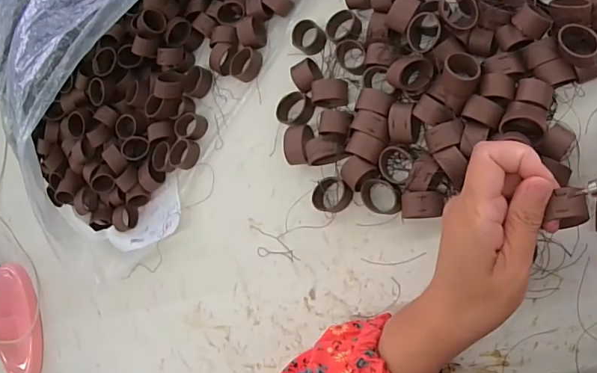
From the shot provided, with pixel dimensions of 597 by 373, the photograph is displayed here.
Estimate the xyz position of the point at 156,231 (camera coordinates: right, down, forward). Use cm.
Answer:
(-15.3, 4.2, 46.8)

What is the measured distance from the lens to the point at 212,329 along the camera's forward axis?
436mm

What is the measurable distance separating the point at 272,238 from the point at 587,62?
0.297m

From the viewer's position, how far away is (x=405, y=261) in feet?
1.146

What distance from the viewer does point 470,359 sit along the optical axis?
1.029ft

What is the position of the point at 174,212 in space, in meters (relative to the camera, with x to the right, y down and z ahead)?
(-0.130, 0.023, 0.464)

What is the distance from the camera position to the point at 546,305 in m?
0.292

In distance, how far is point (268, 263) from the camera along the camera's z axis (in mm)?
410

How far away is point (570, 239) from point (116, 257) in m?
0.448

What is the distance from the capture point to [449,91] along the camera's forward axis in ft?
1.066

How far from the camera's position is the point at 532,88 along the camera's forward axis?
0.291m

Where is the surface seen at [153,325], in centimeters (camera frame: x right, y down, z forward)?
(-16.9, 14.4, 47.8)

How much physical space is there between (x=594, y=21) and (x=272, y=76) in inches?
11.21

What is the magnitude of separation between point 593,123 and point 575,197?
0.358 ft

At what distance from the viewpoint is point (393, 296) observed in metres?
0.352

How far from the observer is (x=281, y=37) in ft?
1.423
